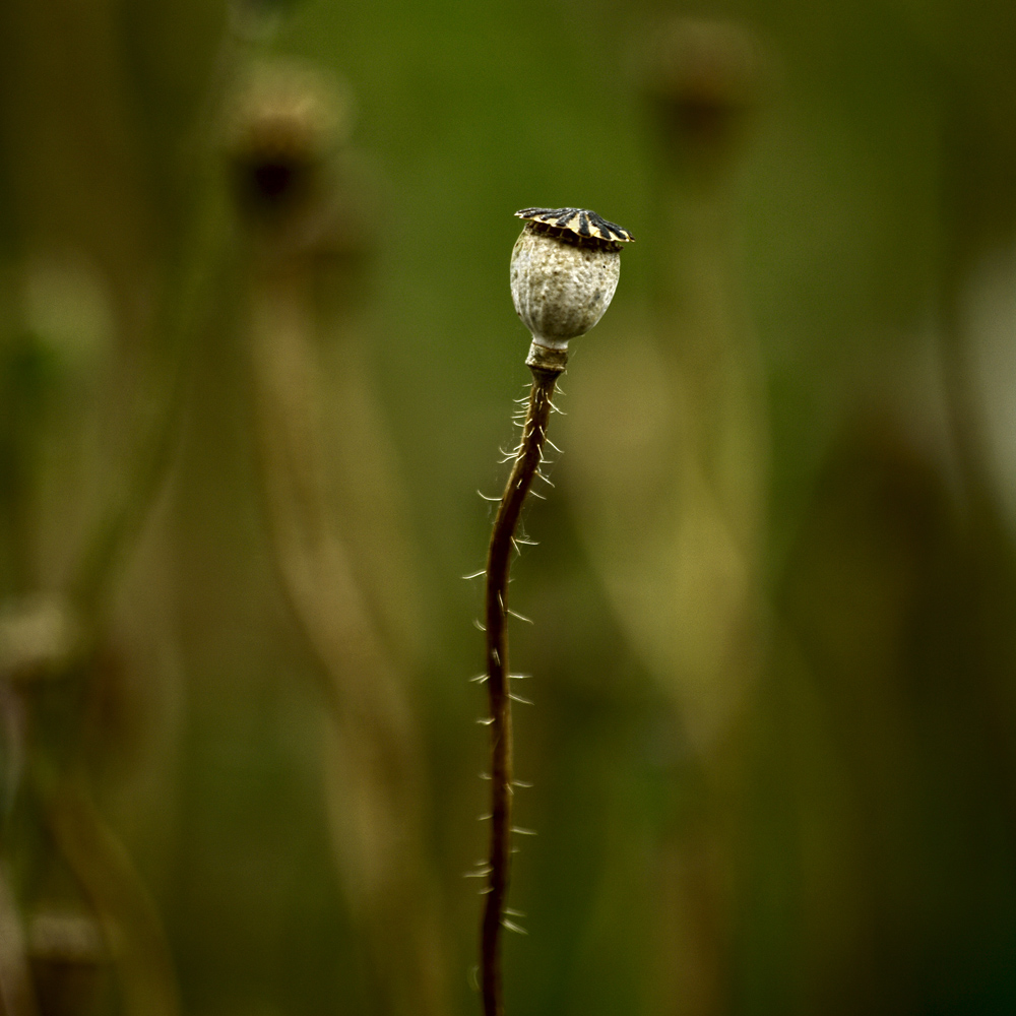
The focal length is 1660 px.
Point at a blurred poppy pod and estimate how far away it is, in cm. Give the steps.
Location: (281, 140)
Edge pixels: (259, 217), (302, 67)
Apparent size = √((302 - 259)² + (217 - 67)²) = 156 px
Physical size ≈ 2.2 cm
Distance from the camera = focal length × physical size / apparent size = 1660 × 2.2 / 156 = 23.4 cm
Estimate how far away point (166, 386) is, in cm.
19.7
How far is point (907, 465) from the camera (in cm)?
30.4
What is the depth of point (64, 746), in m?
0.203
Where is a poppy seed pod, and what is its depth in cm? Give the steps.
Location: (564, 272)
Edge pixels: (546, 347), (579, 209)
Apparent size = √((579 - 546)² + (347 - 209)²) = 142 px
Physical size ≈ 1.3 cm
Distance from the camera = focal length × physical size / apparent size = 1660 × 1.3 / 142 = 15.2 cm
